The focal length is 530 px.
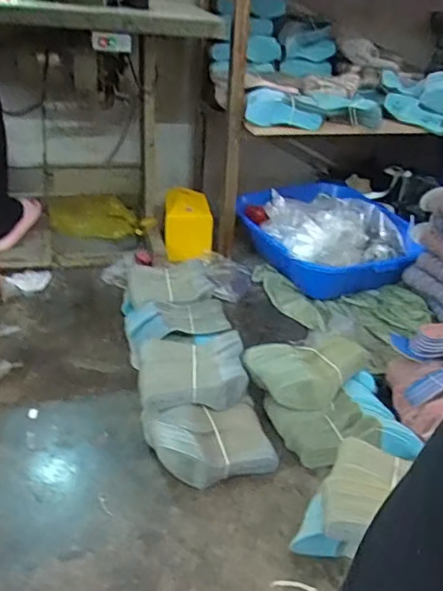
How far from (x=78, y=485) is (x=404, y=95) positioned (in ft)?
4.934

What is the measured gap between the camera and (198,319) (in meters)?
1.333

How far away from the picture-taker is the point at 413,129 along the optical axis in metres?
1.698

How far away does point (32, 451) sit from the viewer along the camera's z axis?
3.632 ft

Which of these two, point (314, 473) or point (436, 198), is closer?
point (314, 473)

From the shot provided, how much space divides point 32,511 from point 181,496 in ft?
0.909

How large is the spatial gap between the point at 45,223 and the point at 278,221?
807 millimetres

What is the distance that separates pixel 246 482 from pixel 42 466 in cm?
41.6

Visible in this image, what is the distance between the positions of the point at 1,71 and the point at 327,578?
5.272 feet

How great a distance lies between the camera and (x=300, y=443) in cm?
111.7

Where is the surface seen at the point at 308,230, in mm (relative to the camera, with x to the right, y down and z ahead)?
(261, -195, 1592)

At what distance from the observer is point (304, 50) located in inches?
74.89

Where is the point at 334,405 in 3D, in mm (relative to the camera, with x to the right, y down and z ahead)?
(248, 241, 1150)

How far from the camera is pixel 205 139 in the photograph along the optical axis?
6.462 feet

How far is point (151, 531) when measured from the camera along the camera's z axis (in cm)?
95.6

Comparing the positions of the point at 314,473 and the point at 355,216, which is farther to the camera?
the point at 355,216

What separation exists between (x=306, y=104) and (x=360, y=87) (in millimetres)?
305

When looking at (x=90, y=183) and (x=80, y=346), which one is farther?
(x=90, y=183)

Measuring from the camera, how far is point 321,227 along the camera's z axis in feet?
5.217

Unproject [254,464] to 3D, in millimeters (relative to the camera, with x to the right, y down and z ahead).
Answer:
(68, 342, 1065)

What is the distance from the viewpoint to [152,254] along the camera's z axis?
5.999 ft

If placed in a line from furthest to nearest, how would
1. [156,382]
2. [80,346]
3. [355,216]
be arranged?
[355,216] → [80,346] → [156,382]

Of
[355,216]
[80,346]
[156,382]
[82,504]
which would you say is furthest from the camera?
[355,216]
